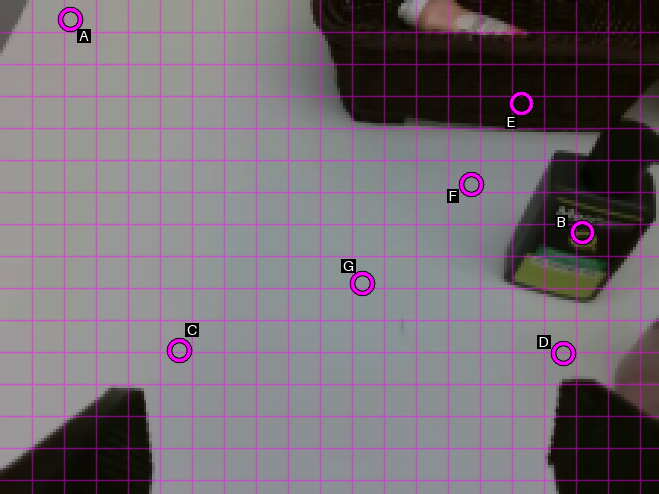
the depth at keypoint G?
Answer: Around 0.459 m
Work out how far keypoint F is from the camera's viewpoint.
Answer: Around 0.533 m
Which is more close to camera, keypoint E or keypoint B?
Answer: Keypoint B
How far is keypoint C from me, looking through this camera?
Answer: Around 0.414 m
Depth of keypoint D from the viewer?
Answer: Around 0.434 m
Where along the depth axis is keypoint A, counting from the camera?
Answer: Around 0.648 m
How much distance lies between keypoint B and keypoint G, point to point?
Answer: Around 0.152 m
